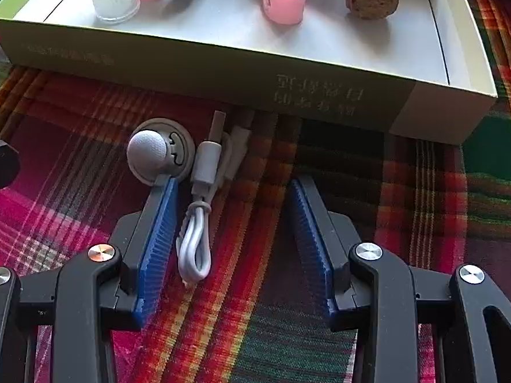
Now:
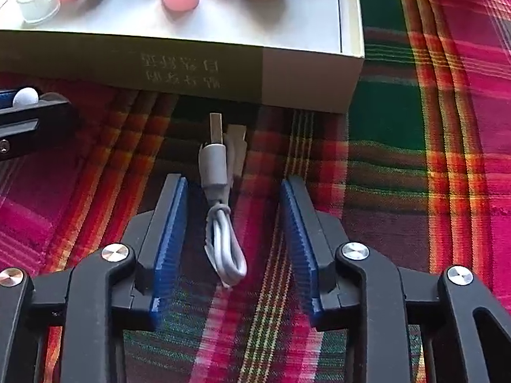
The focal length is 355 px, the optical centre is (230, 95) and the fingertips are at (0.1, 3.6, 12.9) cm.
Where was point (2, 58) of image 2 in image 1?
[74, 59]
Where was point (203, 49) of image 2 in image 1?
[345, 75]
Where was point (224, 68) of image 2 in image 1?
[365, 96]
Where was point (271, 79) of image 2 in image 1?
[407, 110]
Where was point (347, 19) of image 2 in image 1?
[458, 51]
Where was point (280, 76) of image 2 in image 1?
[416, 109]
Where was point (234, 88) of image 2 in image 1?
[365, 116]
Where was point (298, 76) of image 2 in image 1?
[434, 110]
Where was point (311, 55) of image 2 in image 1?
[450, 90]
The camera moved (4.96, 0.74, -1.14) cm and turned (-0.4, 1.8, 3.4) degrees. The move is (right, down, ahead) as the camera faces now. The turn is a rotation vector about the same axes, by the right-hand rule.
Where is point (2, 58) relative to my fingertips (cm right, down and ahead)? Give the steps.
Same point in image 1: (74, 59)
Lens distortion: too large to triangulate
Estimated depth ≈ 16.5 cm
Right of the camera ≈ -12.5 cm
Down from the camera ≈ -2.0 cm
Offset = (right, down, depth) − fingertips = (-12.5, -2.0, 16.5) − (0.1, 3.6, 12.9) = (-12.6, -5.6, 3.6) cm
Would closing now pinch that exact spot? no
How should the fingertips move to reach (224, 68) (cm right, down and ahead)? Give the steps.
Same point in image 1: (365, 96)
Lens distortion: small
With the camera's turn undone = (365, 96) rotated by (0.4, -1.8, -3.4) degrees = (352, 86)
Parallax in x = 352 − 224 = 128 px
Pixels from centre = 352 − 230 = 122 px
Depth = (focal length × move right − pixels from centre × move ahead) ÷ parallax = (355 × 4.96 − 122 × (-1.14)) ÷ 128 = (1760.8 − (-139.08)) ÷ 128 = 1899.88 ÷ 128 = 14.8 cm
Right of the camera = (x − centre x) × depth ÷ focal length = (224 − 230) × 14.8 ÷ 355 = -0.3 cm
Down from the camera = (y − centre y) × depth ÷ focal length = (68 − 95) × 14.8 ÷ 355 = -1.1 cm
Offset = (right, down, depth) − fingertips = (-0.3, -1.1, 14.8) − (0.1, 3.6, 12.9) = (-0.4, -4.7, 1.9) cm
Would closing now pinch that exact spot? no
